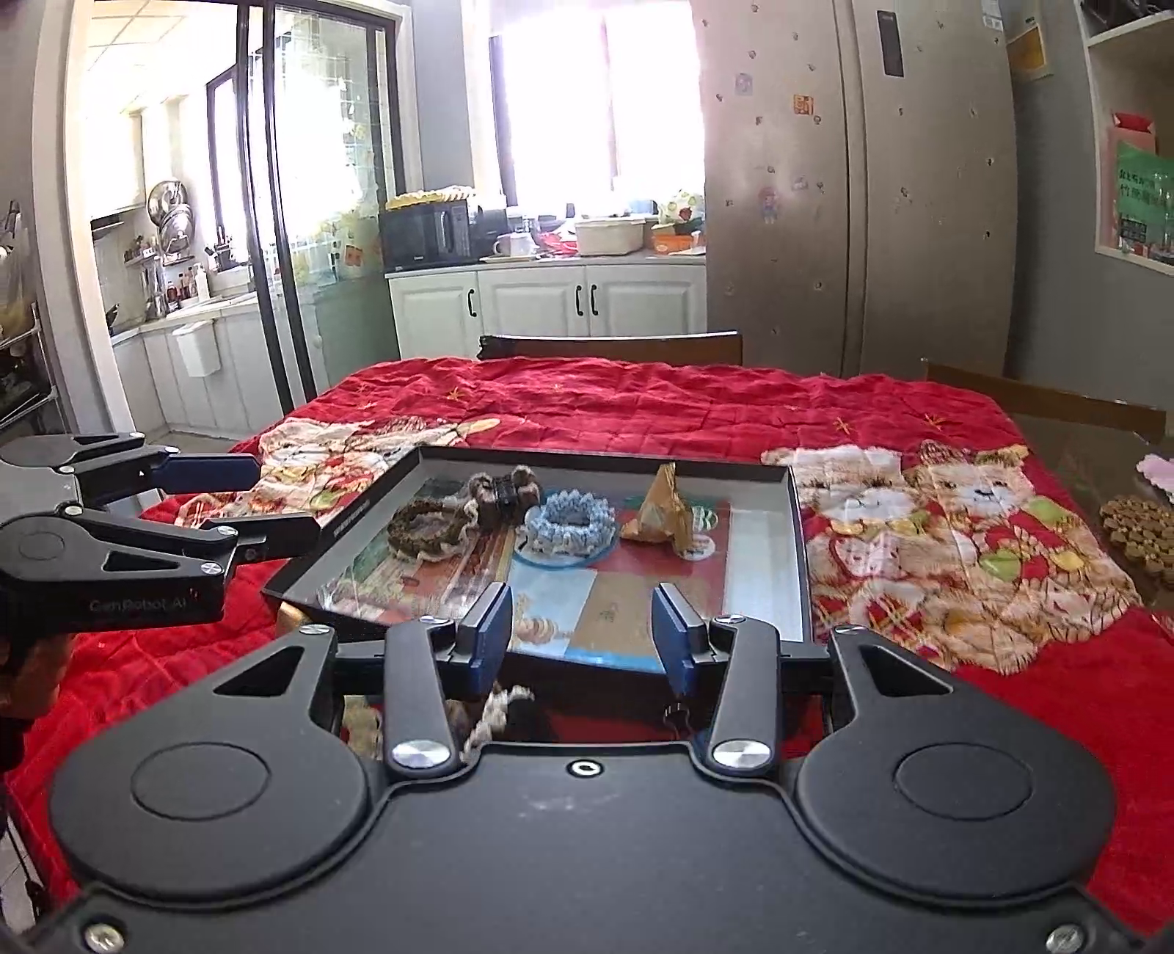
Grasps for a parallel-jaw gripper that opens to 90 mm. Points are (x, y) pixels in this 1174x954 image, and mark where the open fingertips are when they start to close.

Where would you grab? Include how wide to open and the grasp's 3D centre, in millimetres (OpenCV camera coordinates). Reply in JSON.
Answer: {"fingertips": [[546, 489], [547, 559]], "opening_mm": 90, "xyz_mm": [-27, 43, 402]}

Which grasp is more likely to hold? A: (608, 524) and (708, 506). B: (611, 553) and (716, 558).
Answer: A

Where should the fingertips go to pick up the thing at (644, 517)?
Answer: [[622, 522], [707, 521]]

